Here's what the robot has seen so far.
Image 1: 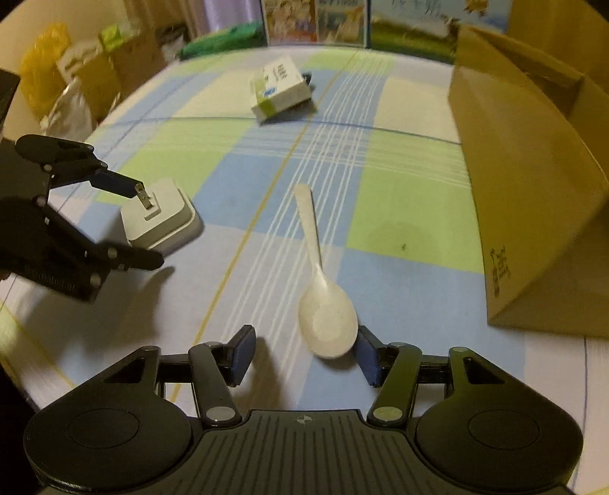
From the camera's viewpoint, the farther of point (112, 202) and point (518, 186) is point (112, 202).
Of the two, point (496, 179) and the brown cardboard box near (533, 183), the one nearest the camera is the brown cardboard box near (533, 183).
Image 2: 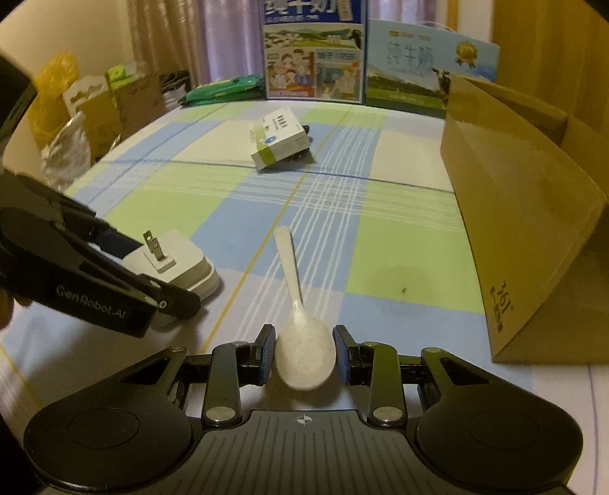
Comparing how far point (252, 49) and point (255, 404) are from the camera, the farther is point (252, 49).
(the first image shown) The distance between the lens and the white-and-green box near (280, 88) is 0.29 metres.
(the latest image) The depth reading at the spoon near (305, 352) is 0.13 metres.
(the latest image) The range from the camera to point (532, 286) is 0.12 metres.
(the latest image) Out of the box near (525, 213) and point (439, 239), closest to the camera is the box near (525, 213).
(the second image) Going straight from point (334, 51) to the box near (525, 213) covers 0.52 metres.
